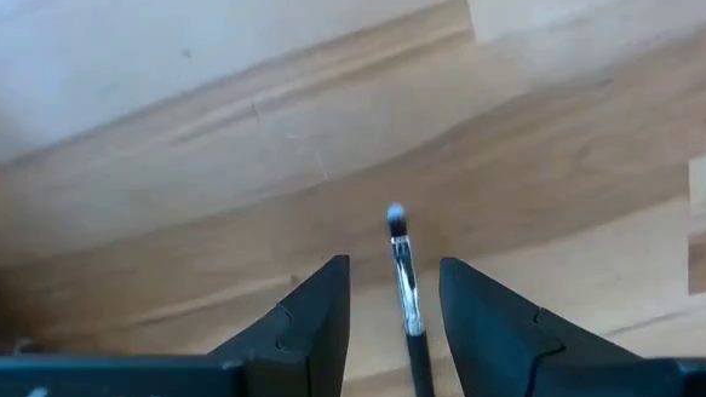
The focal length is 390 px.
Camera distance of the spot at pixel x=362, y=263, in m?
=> 0.111
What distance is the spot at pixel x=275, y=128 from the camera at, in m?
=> 0.097
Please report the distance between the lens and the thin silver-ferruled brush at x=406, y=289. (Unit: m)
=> 0.114
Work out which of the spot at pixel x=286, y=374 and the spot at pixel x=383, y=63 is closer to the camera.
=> spot at pixel x=286, y=374
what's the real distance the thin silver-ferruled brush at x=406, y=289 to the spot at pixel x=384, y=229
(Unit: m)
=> 0.021
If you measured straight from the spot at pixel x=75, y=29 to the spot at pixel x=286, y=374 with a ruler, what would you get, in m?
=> 0.091
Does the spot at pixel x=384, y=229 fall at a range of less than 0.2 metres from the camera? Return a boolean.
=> True
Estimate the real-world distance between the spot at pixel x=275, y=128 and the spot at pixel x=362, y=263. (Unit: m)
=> 0.044
